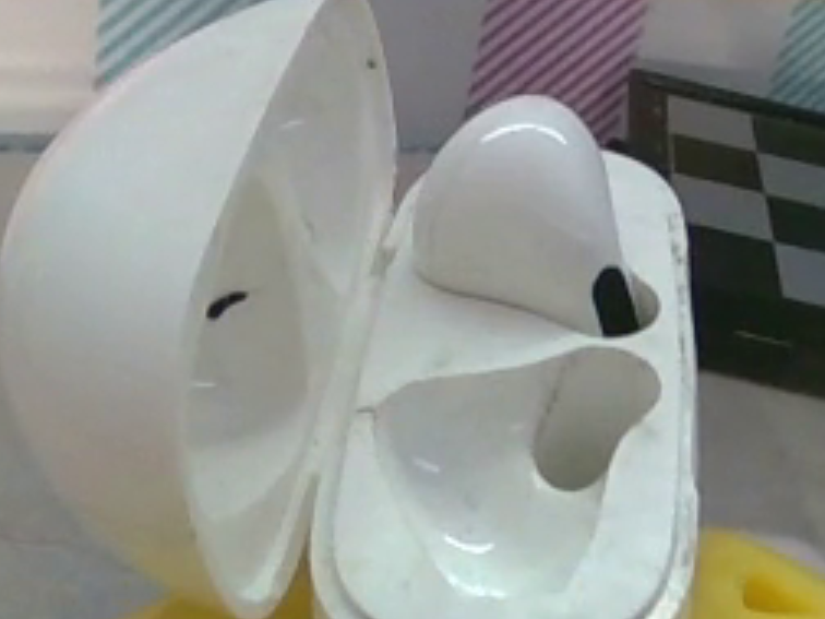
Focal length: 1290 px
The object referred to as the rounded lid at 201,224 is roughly three centimetres long.
